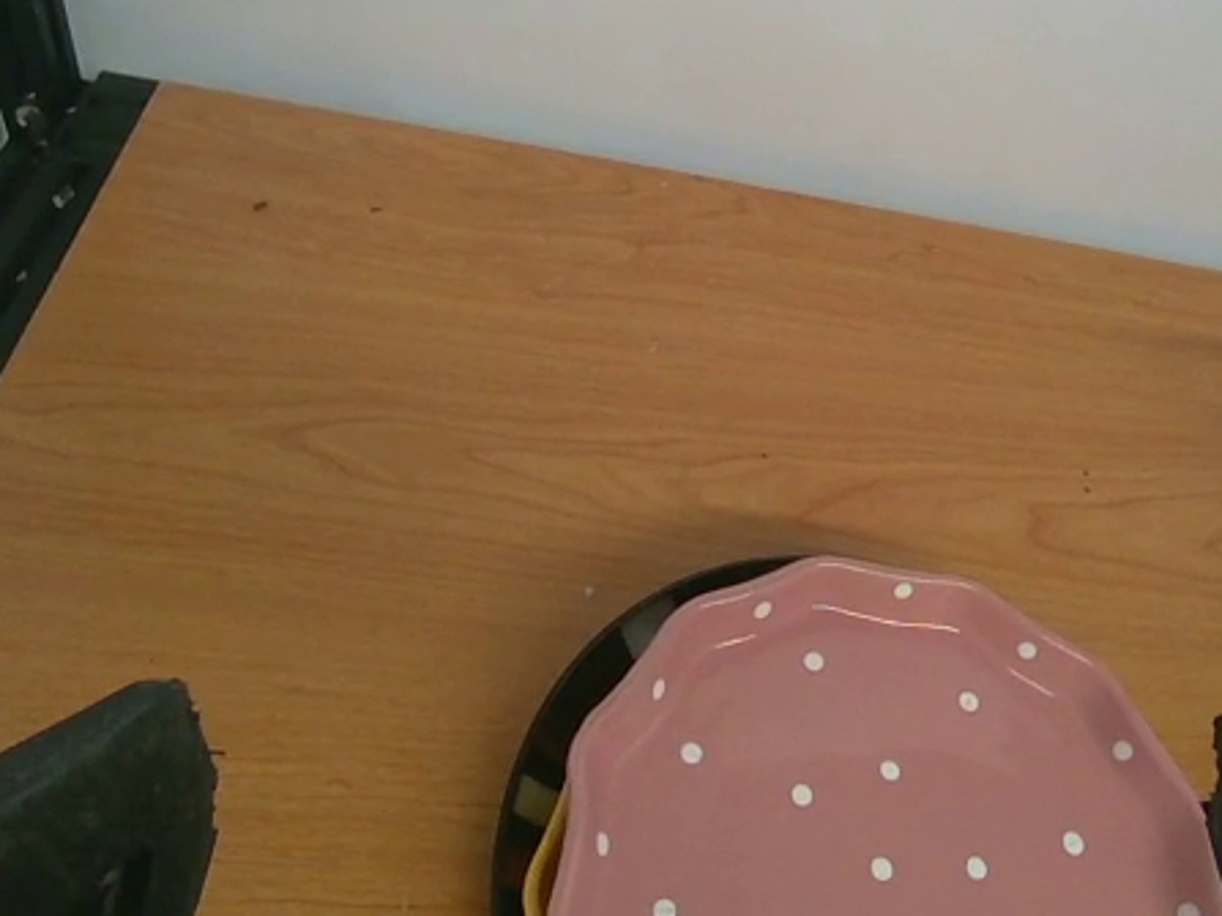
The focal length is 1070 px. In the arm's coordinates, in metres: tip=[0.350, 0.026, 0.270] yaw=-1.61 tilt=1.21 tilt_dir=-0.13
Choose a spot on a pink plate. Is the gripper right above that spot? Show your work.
Pink plate: at (859, 791)
Where the gripper would land: below the image
Gap right in the image: about 0.099 m
Gap up in the image: about 0.088 m
Image right, in the arm's axes = (cos(yaw), sin(yaw)) = (cos(-1.61), sin(-1.61)) = (-0.039, -0.999)
Image up, in the arm's axes = (-sin(yaw), cos(yaw)) = (0.999, -0.039)
Move = gap right * image right + gap up * image up = 0.099 * (-0.039, -0.999) + 0.088 * (0.999, -0.039) = (0.084, -0.102) m
Goal = tip + move = (0.350, 0.026) + (0.084, -0.102) = (0.434, -0.076) m
Distance to move = sqrt(0.084^2 + (-0.102)^2) = 0.132 m
Lined up (within 0.02 m)? 0.132 >= 0.02, so no
